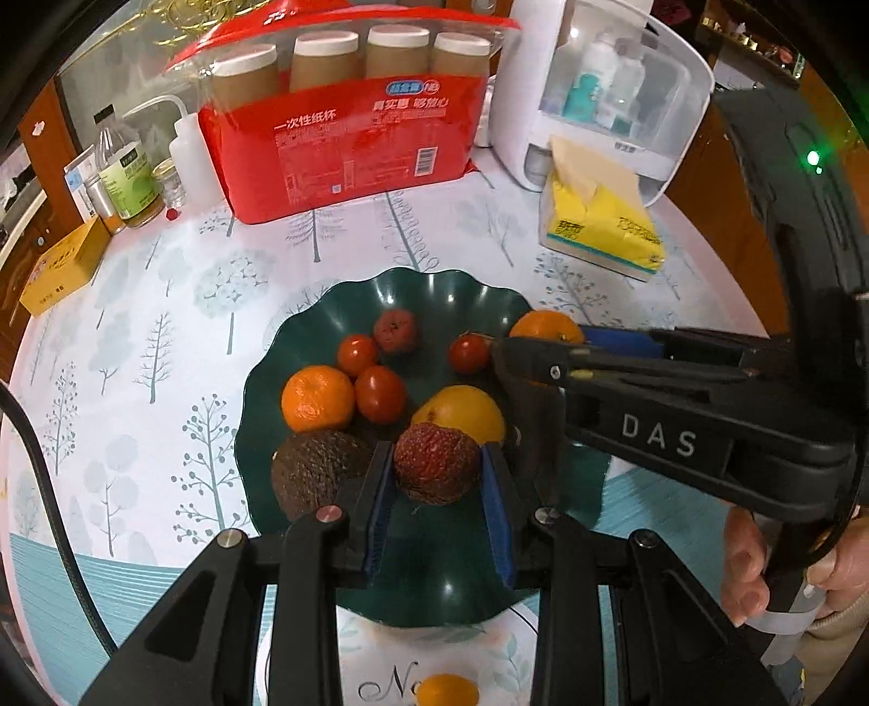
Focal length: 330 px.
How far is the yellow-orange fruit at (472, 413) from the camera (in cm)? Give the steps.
Real size ≈ 4.5 cm
Edge pixels: (427, 401), (505, 423)
Size in the image = √((505 - 427)² + (423 - 401)²) = 81 px
Depth = focal length · real size / size in the image = 330 · 4.5 / 81 = 18.3 cm
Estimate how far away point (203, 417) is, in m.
0.21
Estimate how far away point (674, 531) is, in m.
0.19
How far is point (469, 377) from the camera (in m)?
0.23
